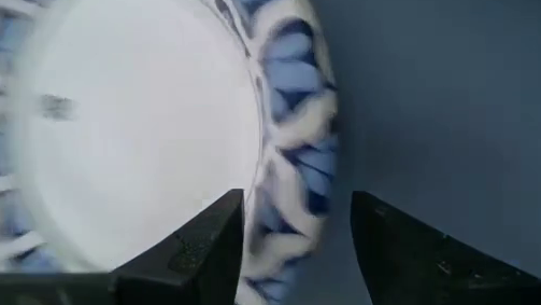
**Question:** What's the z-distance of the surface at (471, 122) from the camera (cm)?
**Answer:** 11.1 centimetres

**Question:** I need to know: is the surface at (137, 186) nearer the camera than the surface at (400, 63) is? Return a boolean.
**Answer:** false

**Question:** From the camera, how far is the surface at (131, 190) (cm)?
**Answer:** 14.9 centimetres

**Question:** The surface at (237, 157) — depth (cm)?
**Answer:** 13.0 centimetres

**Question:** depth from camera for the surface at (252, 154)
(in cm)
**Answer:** 12.8 centimetres

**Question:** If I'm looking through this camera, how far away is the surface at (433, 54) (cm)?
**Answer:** 11.4 centimetres

